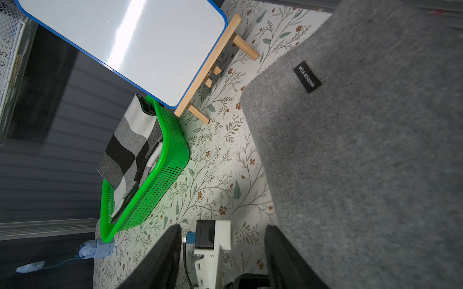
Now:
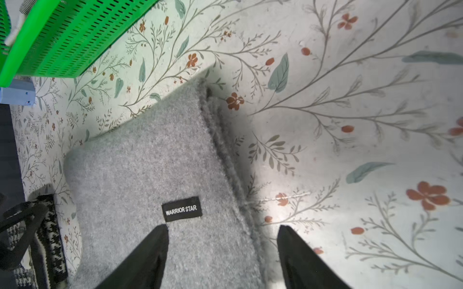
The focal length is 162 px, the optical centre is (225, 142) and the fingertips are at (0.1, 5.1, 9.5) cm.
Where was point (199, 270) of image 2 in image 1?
out of view
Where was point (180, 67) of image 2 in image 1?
[195, 200]
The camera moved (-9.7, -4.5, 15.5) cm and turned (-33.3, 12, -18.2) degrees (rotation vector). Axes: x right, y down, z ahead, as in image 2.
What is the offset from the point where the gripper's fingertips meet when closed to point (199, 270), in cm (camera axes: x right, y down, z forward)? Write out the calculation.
Match in image 1: out of view, so can't triangulate
Depth ≈ 16.1 cm
Right of the camera ≈ -2.6 cm
Down from the camera ≈ 11.9 cm
Offset = (right, down, depth) - fingertips = (-2.6, 11.9, 16.1) - (0.1, 5.1, 9.5) = (-2.7, 6.8, 6.6) cm
Would the fingertips close on that exact spot? no
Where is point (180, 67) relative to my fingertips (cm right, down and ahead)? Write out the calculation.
Match in image 1: (195, 200)
Lens distortion: small
With the camera's turn undone = (195, 200) rotated by (33.3, -12, 18.2) degrees = (156, 86)
Shift in x = 156 - 180 = -24 px
Pixels from centre = 156 - 225 = -69 px
Depth = (focal length * move right - pixels from centre * move ahead) / shift = (162 * (-9.7) - (-69) * 15.5) / (-24) = (-1571.4 - (-1069.5)) / (-24) = -501.9 / (-24) = 20.9 cm
Right of the camera ≈ -5.8 cm
Down from the camera ≈ -8.9 cm
Offset = (right, down, depth) - fingertips = (-5.8, -8.9, 20.9) - (0.1, 5.1, 9.5) = (-5.9, -14.0, 11.4) cm
Would the fingertips close on that exact spot? no
